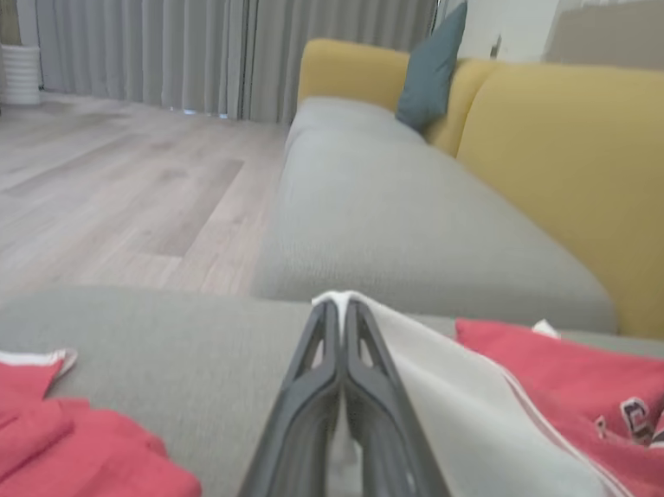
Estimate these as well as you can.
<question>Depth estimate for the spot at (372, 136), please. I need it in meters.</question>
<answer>Approx. 1.455 meters</answer>
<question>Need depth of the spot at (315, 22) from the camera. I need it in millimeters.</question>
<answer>Approx. 3354 millimeters</answer>
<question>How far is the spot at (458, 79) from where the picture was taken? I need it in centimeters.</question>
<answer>Approx. 169.0 centimeters</answer>
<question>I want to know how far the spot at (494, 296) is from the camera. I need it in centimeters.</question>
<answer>Approx. 60.2 centimeters</answer>
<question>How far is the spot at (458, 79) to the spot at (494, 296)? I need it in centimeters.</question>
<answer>Approx. 133.8 centimeters</answer>
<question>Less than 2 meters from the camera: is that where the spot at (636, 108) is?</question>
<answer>Yes</answer>
